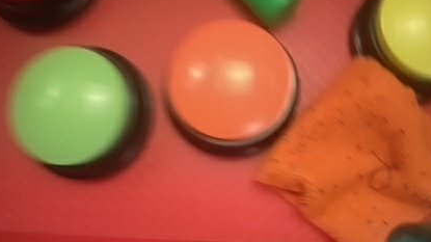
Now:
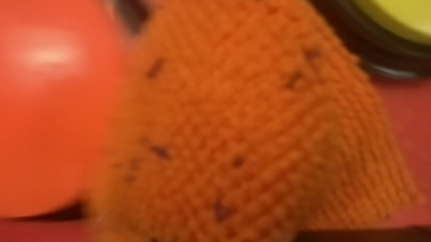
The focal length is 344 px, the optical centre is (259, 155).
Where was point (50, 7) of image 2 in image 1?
[243, 52]
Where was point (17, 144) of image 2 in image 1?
[223, 111]
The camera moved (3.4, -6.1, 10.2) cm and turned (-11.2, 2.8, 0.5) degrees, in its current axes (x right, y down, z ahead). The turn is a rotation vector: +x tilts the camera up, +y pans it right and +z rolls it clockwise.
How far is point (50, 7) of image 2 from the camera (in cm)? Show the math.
Match in image 1: (243, 52)
Lens distortion: too large to triangulate
Depth by eye ≈ 8.4 cm
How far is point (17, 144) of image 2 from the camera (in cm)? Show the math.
Match in image 1: (223, 111)
Lens distortion: too large to triangulate
Depth by eye ≈ 8.8 cm
